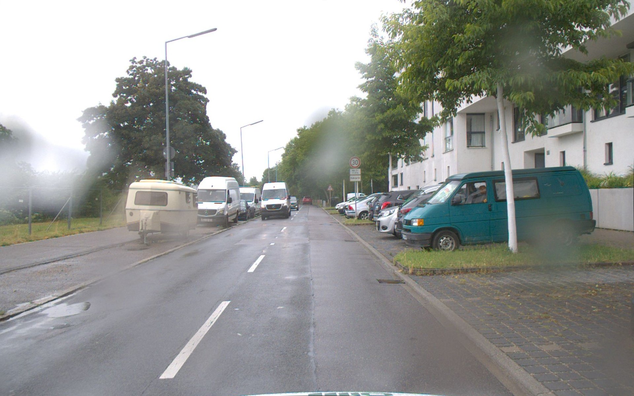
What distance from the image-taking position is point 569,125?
2448 centimetres

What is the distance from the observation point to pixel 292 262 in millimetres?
12210

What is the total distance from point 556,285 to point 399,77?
6.85 meters

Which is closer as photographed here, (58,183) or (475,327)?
(475,327)

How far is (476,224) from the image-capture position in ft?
42.1

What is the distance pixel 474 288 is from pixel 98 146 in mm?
58337

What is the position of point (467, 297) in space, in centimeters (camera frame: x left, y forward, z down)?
(-209, 769, 141)

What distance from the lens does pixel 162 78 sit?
203 feet

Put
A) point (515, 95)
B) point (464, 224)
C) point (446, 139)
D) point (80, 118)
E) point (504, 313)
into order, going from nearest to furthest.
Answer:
point (504, 313), point (515, 95), point (464, 224), point (446, 139), point (80, 118)

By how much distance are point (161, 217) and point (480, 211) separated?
11516 millimetres

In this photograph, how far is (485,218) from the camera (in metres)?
12.9

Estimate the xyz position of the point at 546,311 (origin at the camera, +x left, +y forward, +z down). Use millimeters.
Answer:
(-2781, 6605, 1375)

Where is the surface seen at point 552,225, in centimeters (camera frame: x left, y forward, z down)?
(-565, 1310, 72)

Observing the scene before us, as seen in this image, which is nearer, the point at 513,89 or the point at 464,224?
the point at 513,89

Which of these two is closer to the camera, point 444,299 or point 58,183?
point 444,299

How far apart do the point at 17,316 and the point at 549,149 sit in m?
26.1

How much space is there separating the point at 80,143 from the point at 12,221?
31.1 meters

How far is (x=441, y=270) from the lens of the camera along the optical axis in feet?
33.5

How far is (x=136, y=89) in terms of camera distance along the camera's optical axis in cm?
6217

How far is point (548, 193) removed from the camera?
12980 mm

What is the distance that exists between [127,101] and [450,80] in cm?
6047

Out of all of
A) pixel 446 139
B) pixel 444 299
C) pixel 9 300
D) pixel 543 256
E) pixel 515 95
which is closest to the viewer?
pixel 444 299

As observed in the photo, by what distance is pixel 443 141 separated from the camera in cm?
4000
